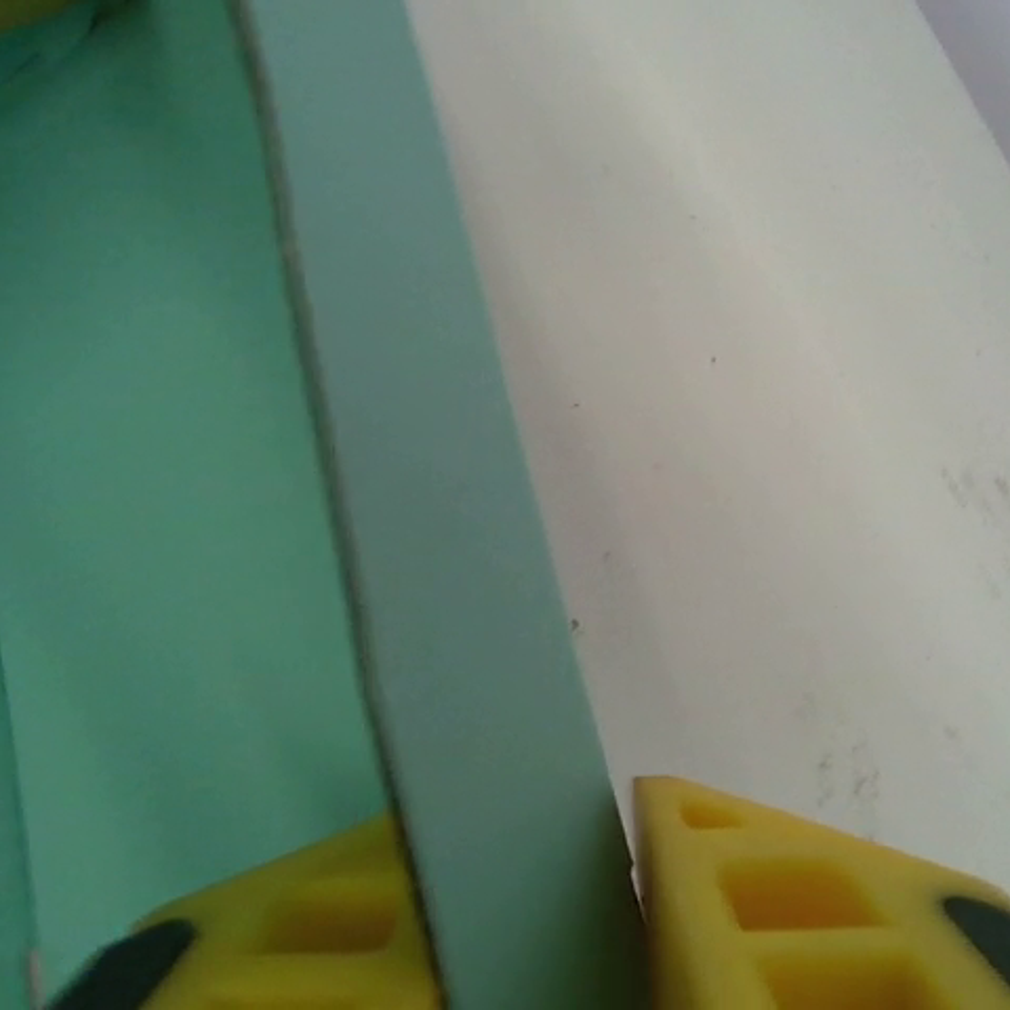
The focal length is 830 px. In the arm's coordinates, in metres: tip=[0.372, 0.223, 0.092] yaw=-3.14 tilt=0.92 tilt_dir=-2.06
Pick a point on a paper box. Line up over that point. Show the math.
Paper box: at (461, 529)
Going straight down, the gripper lands at: (333, 802)
Error right in the picture ≈ -0.022 m, after correcting for the viewing angle (in raw pixels, the point is right of the landing spot)
Error up in the picture ≈ 0.026 m
Picture right, in the arm's axes = (cos(yaw), sin(yaw)) = (cos(-3.14), sin(-3.14)) = (-1.000, -0.002)
Picture up, in the arm's axes = (-sin(yaw), cos(yaw)) = (0.002, -1.000)
Move = error right × picture right + error up × picture up = -0.022 × (-1.000, -0.002) + 0.026 × (0.002, -1.000) = (0.022, -0.026) m
Goal = tip + move = (0.372, 0.223) + (0.022, -0.026) = (0.394, 0.197) m
Length of the move = √(0.022² + (-0.026)²) = 0.034 m
Lined up already (within 0.02 m)? 0.034 ≥ 0.02, so no
